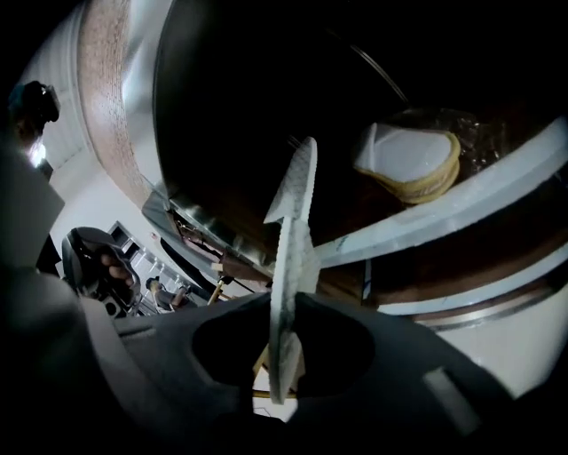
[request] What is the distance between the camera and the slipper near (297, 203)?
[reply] 0.107 meters.
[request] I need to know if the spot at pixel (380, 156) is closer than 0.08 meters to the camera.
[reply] Nope.
